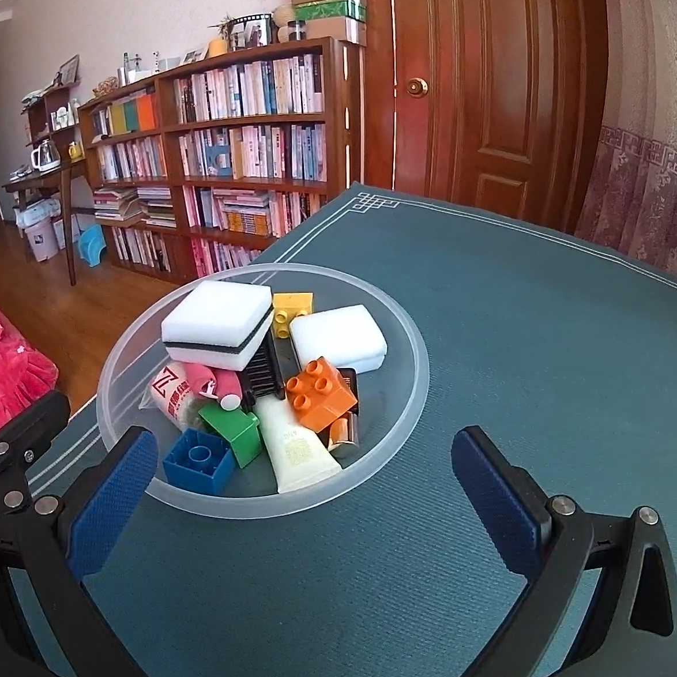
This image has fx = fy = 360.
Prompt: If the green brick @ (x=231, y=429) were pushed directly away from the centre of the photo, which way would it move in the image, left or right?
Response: left

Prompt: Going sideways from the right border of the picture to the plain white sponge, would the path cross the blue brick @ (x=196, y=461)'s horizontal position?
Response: no

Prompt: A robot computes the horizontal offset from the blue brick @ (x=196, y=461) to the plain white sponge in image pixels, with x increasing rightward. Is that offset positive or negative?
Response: positive

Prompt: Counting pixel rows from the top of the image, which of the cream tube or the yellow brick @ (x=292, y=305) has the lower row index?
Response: the yellow brick

